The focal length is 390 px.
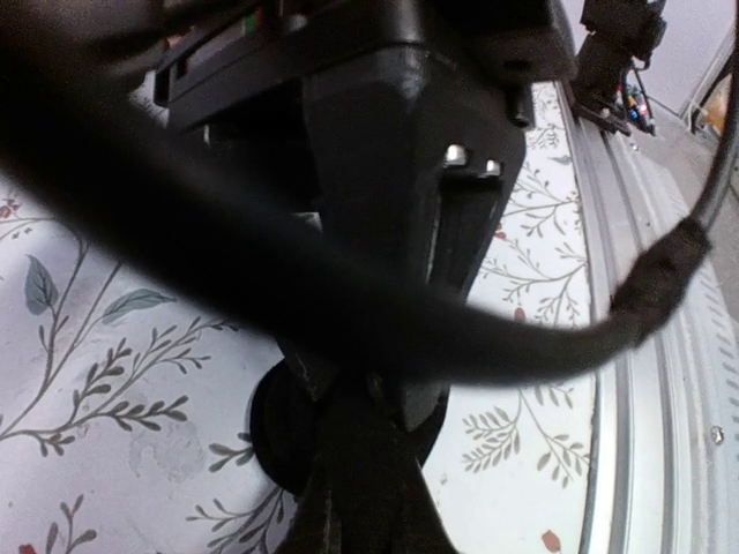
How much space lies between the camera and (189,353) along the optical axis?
11.4cm

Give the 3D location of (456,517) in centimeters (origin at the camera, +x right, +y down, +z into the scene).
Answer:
(2.7, 7.2, 9.8)

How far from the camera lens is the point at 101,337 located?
0.357 feet

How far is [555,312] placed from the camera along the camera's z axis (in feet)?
0.511

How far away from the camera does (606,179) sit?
0.248 metres

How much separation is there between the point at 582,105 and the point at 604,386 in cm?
30.1

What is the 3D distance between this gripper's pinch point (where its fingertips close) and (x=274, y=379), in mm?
39

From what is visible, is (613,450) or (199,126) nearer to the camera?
(199,126)

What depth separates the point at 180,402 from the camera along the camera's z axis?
0.103 m

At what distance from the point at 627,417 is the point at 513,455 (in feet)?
0.197

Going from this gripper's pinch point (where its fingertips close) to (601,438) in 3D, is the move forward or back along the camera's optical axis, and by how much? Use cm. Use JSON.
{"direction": "forward", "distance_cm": 2.7}

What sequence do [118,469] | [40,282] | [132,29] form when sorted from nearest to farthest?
[132,29] < [118,469] < [40,282]

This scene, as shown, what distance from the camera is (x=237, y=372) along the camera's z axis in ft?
0.373

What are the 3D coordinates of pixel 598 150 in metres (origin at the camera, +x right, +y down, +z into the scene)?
(0.194, -0.101, 0.279)

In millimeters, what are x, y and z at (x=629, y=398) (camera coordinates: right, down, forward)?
(111, 53, 134)

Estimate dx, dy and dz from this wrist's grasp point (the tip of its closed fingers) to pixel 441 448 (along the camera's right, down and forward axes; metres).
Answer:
(0.023, 0.002, 0.018)

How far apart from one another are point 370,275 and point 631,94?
52.9cm

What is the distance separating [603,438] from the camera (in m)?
0.121

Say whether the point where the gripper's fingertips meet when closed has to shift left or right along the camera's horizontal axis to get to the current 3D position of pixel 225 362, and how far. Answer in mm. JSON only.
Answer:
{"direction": "left", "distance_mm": 44}

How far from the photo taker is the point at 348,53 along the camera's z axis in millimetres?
51

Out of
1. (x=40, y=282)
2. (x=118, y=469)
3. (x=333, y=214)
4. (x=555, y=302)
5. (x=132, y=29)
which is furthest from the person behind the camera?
(x=555, y=302)

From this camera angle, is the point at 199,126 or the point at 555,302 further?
the point at 555,302

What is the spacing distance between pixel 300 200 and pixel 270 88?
0.043 meters

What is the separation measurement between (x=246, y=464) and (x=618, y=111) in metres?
0.450

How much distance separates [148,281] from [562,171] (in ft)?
0.810

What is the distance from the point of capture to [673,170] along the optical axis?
1.016ft

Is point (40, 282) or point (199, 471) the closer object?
point (199, 471)
